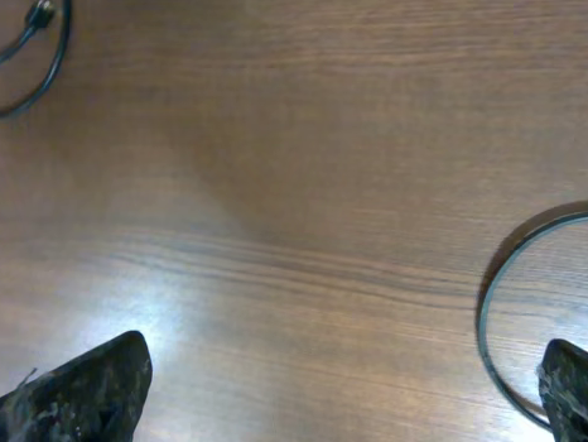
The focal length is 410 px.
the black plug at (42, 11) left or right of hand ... left
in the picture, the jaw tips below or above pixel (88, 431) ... above
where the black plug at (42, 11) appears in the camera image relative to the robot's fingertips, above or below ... above
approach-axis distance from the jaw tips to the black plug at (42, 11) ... 0.33 metres
